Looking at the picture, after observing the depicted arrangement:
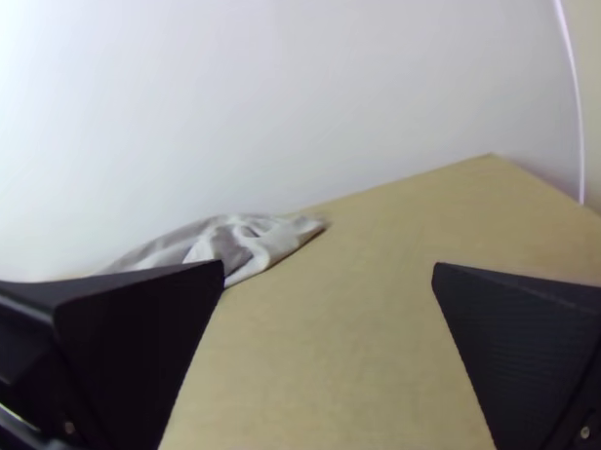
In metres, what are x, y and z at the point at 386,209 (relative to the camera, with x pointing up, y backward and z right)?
(0.020, -0.461, 0.121)

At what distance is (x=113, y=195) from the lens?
0.620 meters

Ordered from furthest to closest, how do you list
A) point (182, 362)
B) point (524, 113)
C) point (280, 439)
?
point (524, 113)
point (280, 439)
point (182, 362)

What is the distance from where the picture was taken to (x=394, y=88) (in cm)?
50.8

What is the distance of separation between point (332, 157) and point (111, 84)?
17.53 inches

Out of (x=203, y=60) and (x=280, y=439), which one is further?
(x=203, y=60)

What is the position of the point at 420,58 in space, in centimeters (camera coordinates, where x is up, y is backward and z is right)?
(27.6, -48.5, 19.8)

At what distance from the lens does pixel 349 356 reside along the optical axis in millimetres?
252

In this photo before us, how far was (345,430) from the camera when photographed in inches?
7.55

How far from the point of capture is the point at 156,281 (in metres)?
0.074

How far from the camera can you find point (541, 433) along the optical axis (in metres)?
0.045

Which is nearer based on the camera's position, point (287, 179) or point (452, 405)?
point (452, 405)

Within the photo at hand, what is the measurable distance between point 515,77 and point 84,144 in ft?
2.832

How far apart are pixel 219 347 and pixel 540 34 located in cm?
73.0

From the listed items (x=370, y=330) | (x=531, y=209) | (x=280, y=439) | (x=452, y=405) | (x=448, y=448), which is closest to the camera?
(x=448, y=448)

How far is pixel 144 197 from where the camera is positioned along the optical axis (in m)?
0.616

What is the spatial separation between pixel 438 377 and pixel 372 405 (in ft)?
0.161

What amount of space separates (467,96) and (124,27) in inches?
25.39

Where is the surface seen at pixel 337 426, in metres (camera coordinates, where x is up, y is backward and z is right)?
(-0.138, -0.197, 0.021)

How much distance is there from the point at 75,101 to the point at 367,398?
2.319 ft

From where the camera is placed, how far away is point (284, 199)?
0.598 metres

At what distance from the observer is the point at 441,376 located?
0.200 m

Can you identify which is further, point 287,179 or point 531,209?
point 287,179
